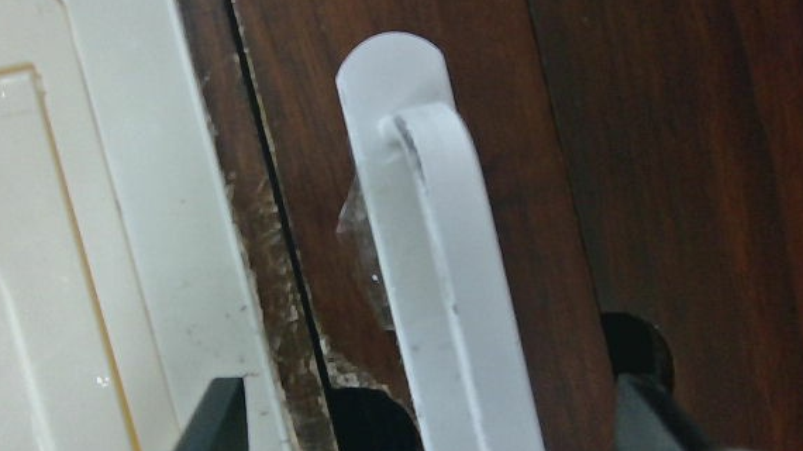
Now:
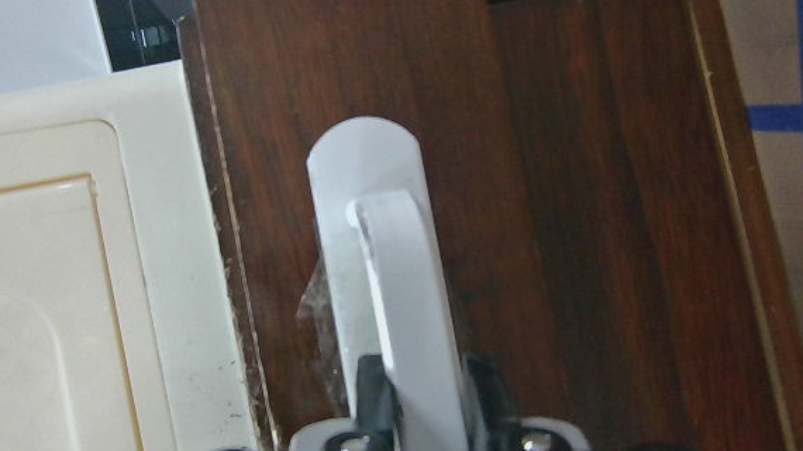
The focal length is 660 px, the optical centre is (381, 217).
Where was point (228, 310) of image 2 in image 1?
[234, 241]
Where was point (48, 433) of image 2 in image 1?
[5, 411]
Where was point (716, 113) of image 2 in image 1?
out of view
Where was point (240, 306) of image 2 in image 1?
[251, 234]
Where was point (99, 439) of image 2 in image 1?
[74, 414]
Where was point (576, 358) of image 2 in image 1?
[674, 283]
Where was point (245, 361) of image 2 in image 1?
[261, 304]
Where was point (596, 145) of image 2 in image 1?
[697, 12]
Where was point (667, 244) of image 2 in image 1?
[782, 137]
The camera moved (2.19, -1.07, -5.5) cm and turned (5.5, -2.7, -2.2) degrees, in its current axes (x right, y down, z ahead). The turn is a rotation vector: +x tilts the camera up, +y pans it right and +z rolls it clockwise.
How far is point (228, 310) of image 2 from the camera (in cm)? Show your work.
Match in image 1: (234, 241)
Lens distortion: small
With the camera's turn undone = (234, 241) rotated by (-5.5, 2.7, 2.2) degrees = (263, 299)
Disparity in x = 263 - 228 = 35 px
Pixels from centre = 263 - 381 = -118 px
Depth = (focal length · move right - pixels from centre · move ahead) / disparity = (660 · 2.19 - (-118) · (-5.5)) / 35 = (1445.4 - 649) / 35 = 796.4 / 35 = 22.8 cm
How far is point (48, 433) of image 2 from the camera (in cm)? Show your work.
Match in image 1: (5, 411)
Lens distortion: small
With the camera's turn undone = (5, 411) rotated by (-5.5, 2.7, 2.2) degrees = (26, 462)
Disparity in y = 462 - 433 = 29 px
Pixels from centre = 462 - 217 = 245 px
Depth = (focal length · move down - pixels from centre · move ahead) / disparity = (660 · (-1.07) - 245 · (-5.5)) / 29 = (-706.2 - (-1347.5)) / 29 = 641.3 / 29 = 22.1 cm
